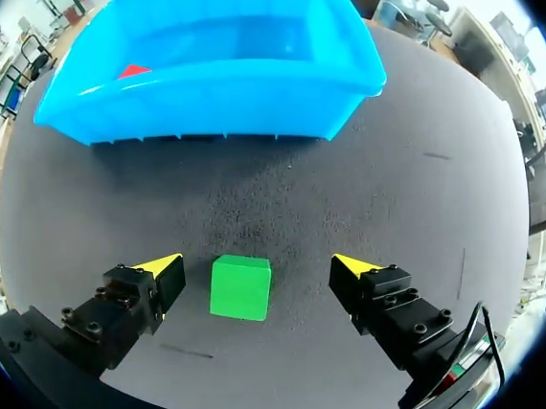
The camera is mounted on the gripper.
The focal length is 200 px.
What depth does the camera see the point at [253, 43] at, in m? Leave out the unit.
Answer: 0.141
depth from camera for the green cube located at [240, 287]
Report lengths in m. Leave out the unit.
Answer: 0.096
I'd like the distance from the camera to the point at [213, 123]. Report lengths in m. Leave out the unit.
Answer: 0.113
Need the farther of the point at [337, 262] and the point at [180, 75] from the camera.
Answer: point at [337, 262]
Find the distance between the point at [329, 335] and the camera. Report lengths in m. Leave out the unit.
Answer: 0.120
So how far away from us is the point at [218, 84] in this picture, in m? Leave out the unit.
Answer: 0.074
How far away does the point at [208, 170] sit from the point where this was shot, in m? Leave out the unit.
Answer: 0.130
